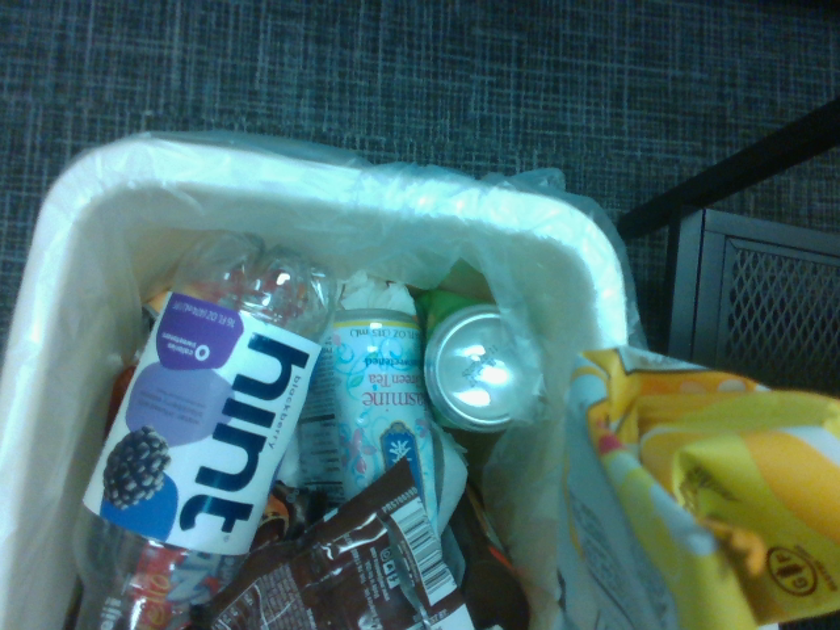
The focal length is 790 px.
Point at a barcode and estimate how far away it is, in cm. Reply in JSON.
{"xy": [412, 521], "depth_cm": 36.4}
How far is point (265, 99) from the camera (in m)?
0.724
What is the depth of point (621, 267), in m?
0.335
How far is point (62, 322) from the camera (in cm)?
30.4
